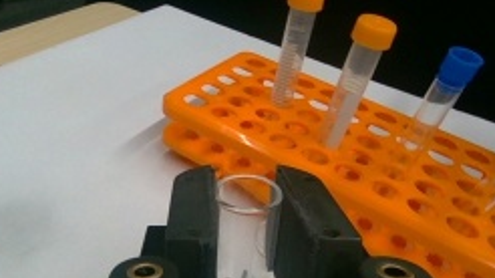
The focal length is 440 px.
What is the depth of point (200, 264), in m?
0.077
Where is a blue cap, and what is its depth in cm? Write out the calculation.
Position in the image: (461, 63)
Edge pixels: (450, 84), (469, 51)
Apparent size = sqrt((469 - 450)^2 + (84 - 51)^2) = 38 px
Real size: about 1.9 cm
Distance = focal length * real size / apparent size = 440 * 1.9 / 38 = 22.0 cm
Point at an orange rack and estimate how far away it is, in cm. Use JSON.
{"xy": [411, 208], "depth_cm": 25.5}
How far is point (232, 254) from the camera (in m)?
0.091
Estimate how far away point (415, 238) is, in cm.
23.9
